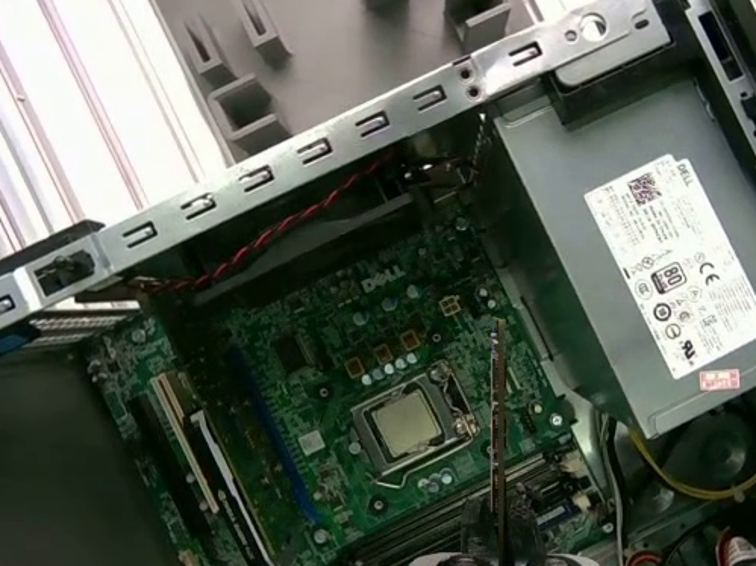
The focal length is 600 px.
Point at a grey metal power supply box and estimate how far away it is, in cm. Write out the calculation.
Pixel: (638, 214)
Edge pixels: (584, 126), (720, 402)
Span in the image = √((720 − 584)² + (402 − 126)²) = 308 px
True span ≈ 11.5 cm
Depth = focal length × true span ÷ span in the image = 600 × 11.5 ÷ 308 = 22.4 cm
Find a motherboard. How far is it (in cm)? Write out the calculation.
Pixel: (305, 427)
Edge pixels: (157, 501), (539, 366)
Span in the image = √((539 − 157)² + (501 − 366)²) = 405 px
True span ≈ 24.1 cm
Depth = focal length × true span ÷ span in the image = 600 × 24.1 ÷ 405 = 35.7 cm
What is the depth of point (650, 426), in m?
0.22
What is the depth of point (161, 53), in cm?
37.3
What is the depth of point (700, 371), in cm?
22.4
